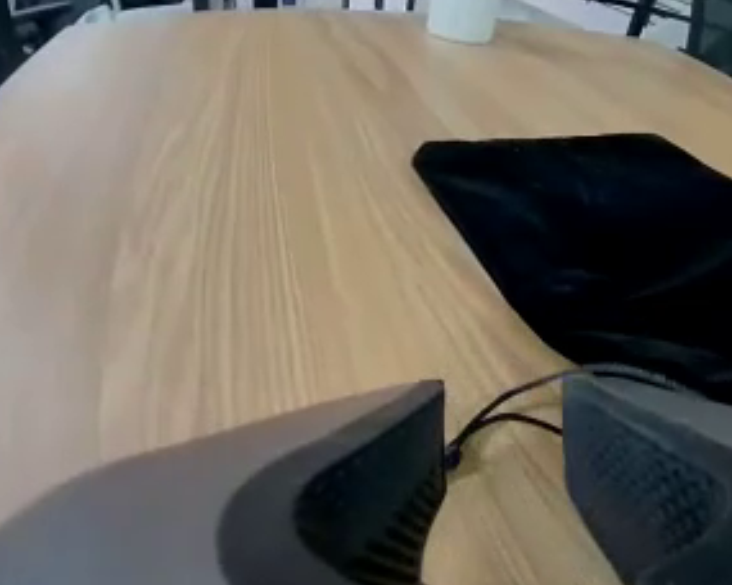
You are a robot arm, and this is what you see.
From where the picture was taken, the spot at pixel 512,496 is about 11.5 centimetres away.
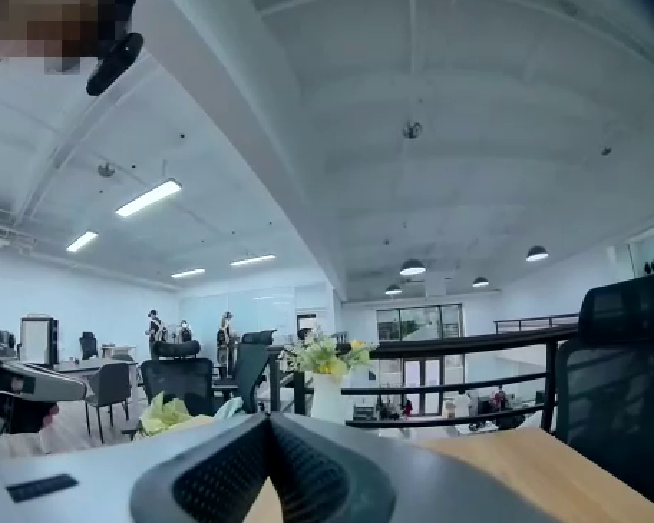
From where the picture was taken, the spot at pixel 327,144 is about 291.6 centimetres away.
